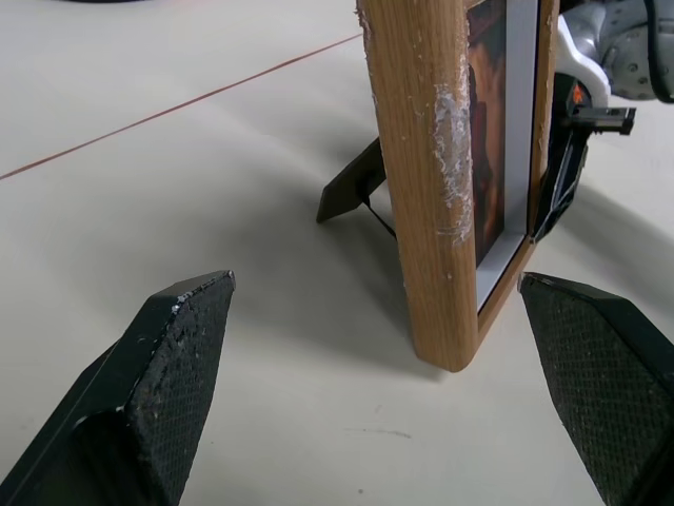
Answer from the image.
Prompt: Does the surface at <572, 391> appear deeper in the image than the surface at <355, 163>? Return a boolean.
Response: False

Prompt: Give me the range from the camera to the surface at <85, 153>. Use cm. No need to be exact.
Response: 25

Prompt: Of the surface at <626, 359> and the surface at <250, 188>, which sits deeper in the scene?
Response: surface at <250, 188>

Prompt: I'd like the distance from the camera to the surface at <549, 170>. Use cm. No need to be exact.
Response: 23

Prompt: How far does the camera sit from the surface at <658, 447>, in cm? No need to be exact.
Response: 6

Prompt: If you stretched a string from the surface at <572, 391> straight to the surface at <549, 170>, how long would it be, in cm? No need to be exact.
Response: 18

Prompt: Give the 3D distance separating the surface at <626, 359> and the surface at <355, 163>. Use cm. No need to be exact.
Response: 17

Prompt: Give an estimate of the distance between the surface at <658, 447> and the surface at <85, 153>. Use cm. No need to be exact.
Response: 29

